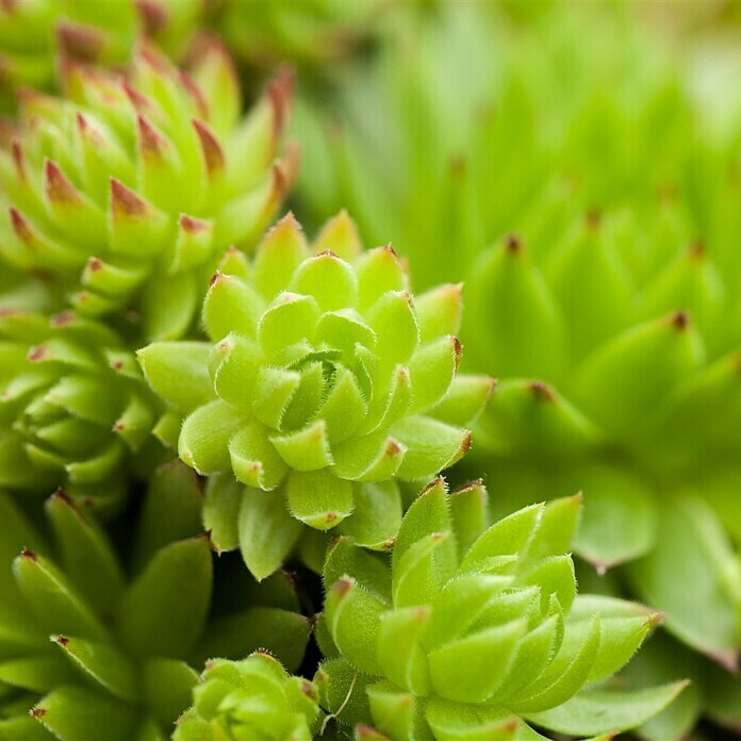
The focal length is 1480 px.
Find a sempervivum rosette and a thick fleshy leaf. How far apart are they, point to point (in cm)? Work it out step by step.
Sempervivum rosette: pixel (315, 393), depth ≈ 11.6 cm
Thick fleshy leaf: pixel (607, 709), depth ≈ 12.2 cm
Offset in the image plane ≈ 3.5 cm
Depth offset = 12.2 - 11.6 = 0.6 cm
Distance = √(offset in the image plane² + depth offset²) = √(3.5² + 0.6²) = 3.6 cm
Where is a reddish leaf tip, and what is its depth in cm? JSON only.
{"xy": [209, 147], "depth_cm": 13.4}
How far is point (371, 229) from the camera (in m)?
0.17
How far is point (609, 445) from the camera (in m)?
0.16
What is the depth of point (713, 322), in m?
0.16
